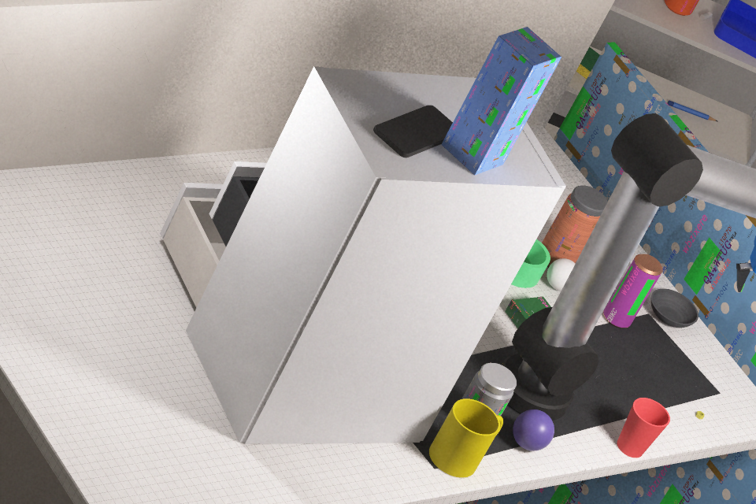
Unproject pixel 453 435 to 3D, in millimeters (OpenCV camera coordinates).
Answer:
(118, 287, 4867)

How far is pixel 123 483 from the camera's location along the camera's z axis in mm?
4590

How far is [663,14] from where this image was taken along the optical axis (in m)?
6.36

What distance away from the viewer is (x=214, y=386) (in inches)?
190.23

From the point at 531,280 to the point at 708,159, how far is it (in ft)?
1.92

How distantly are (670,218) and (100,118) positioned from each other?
1.15 meters

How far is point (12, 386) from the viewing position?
15.278 feet

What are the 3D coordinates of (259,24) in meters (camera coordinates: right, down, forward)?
(-0.195, -0.373, 5.127)

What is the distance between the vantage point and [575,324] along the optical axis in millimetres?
5001

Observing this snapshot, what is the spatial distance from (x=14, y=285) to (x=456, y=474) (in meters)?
0.75

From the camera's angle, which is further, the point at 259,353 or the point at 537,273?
the point at 537,273

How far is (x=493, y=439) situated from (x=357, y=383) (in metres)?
0.26

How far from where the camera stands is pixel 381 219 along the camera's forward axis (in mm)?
4517

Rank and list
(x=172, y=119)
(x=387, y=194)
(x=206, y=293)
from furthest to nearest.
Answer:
(x=172, y=119)
(x=206, y=293)
(x=387, y=194)

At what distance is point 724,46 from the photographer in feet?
20.86

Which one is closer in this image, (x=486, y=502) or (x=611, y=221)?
(x=611, y=221)

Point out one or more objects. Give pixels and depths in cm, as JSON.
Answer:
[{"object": "cup", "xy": [642, 427], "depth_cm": 507.7}, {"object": "mug", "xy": [465, 438], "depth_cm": 485.8}]

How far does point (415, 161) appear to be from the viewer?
452.4cm
